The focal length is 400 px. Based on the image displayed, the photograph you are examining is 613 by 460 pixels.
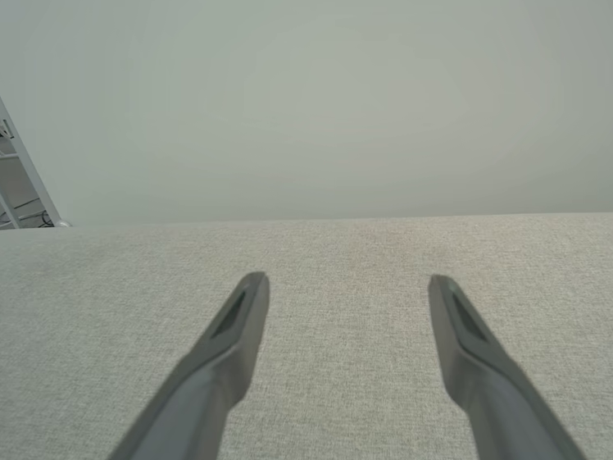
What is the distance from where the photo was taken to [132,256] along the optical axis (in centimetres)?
42.1

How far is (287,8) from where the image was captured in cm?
55.2

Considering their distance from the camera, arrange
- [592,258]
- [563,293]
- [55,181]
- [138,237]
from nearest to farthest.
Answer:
[563,293] < [592,258] < [138,237] < [55,181]

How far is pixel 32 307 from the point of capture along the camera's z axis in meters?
0.359

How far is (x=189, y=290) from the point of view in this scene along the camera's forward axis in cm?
34.7

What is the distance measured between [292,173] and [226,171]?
4.66 inches

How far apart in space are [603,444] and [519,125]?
18.53 inches

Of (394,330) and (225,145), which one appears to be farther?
(225,145)

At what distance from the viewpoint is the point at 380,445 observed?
0.202 metres

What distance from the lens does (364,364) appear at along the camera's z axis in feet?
0.817

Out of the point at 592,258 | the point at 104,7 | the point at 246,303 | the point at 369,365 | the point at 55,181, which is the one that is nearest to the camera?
the point at 246,303

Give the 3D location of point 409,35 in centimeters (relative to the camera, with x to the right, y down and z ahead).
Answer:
(13.6, -25.6, 53.1)

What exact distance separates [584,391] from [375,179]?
46.7 centimetres

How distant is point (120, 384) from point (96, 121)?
0.590 m

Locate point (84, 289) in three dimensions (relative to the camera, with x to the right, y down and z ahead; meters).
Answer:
(-0.200, 0.055, 0.373)

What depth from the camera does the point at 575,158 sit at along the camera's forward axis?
55.2 cm

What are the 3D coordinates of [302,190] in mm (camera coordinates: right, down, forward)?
(-5, -65, 685)

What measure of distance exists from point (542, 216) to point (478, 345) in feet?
1.300

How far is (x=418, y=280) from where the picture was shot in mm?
318

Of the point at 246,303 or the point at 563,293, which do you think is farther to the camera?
the point at 563,293

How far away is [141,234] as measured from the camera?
0.475 m

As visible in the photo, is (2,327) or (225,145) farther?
(225,145)

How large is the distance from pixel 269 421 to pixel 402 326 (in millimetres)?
109
